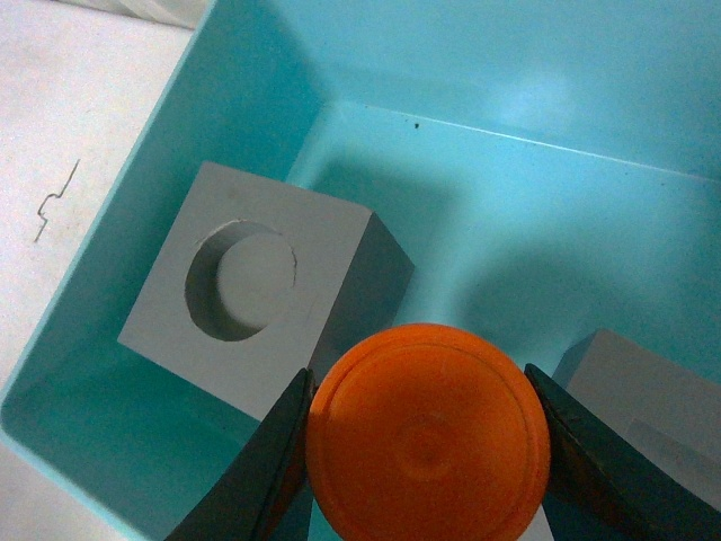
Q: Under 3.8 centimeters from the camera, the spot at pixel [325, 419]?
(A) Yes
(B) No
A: (B)
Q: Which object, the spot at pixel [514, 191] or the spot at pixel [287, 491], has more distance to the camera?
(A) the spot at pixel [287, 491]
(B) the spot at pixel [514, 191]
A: (B)
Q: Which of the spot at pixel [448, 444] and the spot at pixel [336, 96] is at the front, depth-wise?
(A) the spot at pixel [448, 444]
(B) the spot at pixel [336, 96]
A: (A)
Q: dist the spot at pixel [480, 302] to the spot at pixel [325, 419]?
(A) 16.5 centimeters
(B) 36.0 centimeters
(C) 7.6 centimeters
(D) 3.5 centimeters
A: (A)
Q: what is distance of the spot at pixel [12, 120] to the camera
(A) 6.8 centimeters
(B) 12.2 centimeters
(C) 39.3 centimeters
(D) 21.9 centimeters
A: (C)
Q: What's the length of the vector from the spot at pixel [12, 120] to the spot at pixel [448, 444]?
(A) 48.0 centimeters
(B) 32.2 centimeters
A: (A)
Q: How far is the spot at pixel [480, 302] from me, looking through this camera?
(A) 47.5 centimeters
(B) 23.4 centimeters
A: (B)
